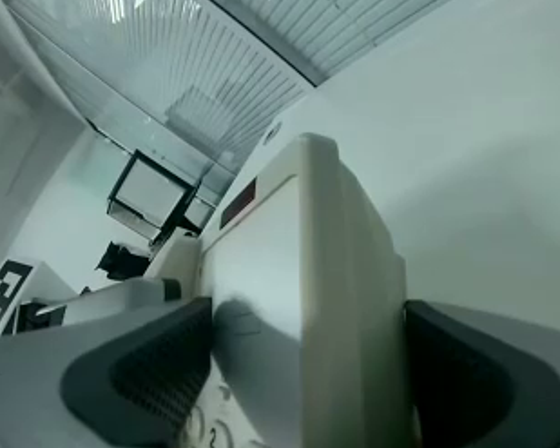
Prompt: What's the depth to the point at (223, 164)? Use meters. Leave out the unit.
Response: 1.507

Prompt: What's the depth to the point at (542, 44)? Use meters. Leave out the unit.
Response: 0.111

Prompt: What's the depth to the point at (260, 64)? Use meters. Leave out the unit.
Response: 0.531

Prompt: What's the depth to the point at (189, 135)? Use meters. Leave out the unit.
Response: 1.326

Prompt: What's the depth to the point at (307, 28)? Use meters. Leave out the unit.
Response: 0.396

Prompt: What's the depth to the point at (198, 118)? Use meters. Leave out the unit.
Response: 1.037

